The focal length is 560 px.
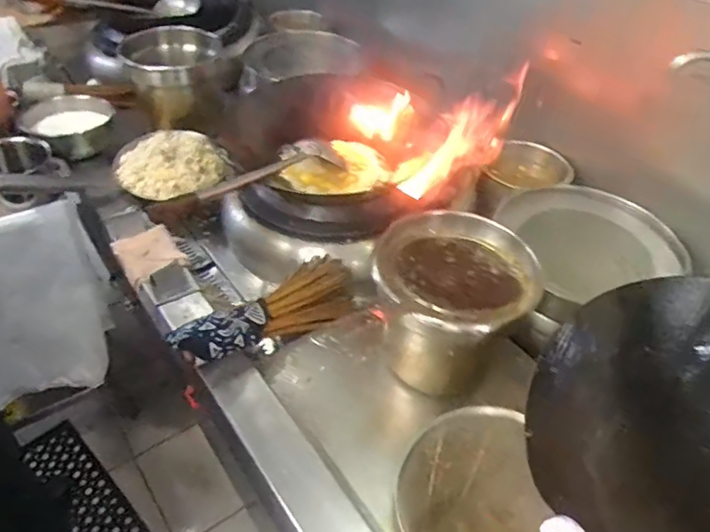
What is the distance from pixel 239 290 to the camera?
3.616ft

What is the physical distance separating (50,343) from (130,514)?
0.556 m

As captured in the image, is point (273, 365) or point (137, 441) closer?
point (273, 365)

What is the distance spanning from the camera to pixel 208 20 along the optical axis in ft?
6.080

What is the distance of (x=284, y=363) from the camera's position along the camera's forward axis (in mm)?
894

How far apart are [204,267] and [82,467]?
0.837 m

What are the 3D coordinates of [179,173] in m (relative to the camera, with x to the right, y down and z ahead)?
(-0.365, -0.192, 1.174)

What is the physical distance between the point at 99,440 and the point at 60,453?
0.099 m

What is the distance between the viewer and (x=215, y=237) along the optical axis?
1163 millimetres

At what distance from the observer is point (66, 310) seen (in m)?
1.299

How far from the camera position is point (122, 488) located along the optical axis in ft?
5.296

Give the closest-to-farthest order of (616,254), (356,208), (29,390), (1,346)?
(616,254), (356,208), (1,346), (29,390)

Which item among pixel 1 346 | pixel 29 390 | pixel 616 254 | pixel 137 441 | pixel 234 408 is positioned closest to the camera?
pixel 234 408

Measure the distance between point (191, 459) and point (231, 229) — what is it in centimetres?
85.7

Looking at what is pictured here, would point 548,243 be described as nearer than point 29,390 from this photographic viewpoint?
Yes

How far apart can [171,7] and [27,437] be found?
4.301 ft

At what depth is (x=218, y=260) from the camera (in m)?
1.162

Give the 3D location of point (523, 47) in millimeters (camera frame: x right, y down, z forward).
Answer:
(557, -723, 1841)

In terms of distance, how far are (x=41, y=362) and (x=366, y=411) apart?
0.905m

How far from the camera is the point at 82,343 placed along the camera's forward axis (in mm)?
1387

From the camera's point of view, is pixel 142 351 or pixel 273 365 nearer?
pixel 273 365

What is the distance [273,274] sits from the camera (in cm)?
121.4

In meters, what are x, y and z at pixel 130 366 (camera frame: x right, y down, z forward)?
(-0.599, 0.269, 1.509)
